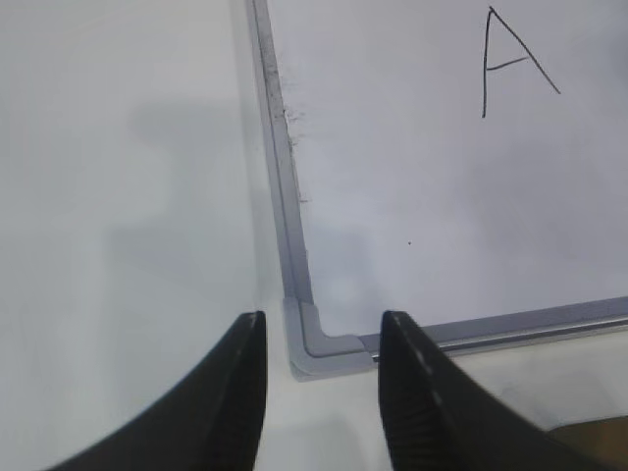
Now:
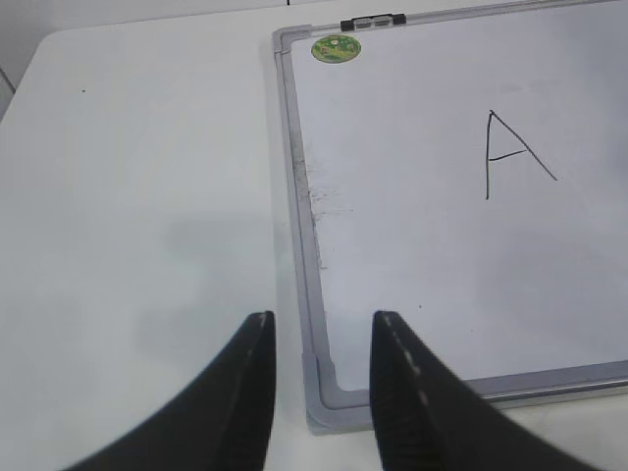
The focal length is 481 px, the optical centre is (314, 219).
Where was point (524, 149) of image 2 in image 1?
[526, 56]
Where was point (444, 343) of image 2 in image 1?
[435, 282]
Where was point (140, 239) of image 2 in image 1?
[92, 170]
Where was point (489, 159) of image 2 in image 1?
[487, 68]
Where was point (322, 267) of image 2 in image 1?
[301, 200]
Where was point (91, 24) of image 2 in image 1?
out of view
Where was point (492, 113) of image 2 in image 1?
[491, 10]
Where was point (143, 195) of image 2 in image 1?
[90, 115]
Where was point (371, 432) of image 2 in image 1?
[358, 377]
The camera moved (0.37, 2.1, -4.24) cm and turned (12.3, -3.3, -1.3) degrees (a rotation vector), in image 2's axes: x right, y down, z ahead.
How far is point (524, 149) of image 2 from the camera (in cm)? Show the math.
Same point in image 1: (526, 56)
Lens distortion: small
Corrected for the turn = (526, 56) rotated by (-12.3, 3.3, 1.3) degrees = (552, 167)
Shift in x = 552 - 524 = 28 px
Pixels from centre = 552 - 314 = 238 px
Depth = (focal length · move right - pixels from centre · move ahead) / shift = (481 · 0.37 - 238 · (-4.24)) / 28 = (177.97 - (-1009.12)) / 28 = 1187.09 / 28 = 42.4 cm
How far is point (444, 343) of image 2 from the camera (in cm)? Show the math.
Same point in image 1: (435, 282)
Lens distortion: small
Corrected for the turn = (435, 282) rotated by (-12.3, 3.3, 1.3) degrees = (470, 397)
Shift in y = 397 - 343 = 54 px
Pixels from centre = 397 - 219 = 178 px
Depth = (focal length · move down - pixels from centre · move ahead) / shift = (481 · 2.1 - 178 · (-4.24)) / 54 = (1010.1 - (-754.72)) / 54 = 1764.82 / 54 = 32.7 cm
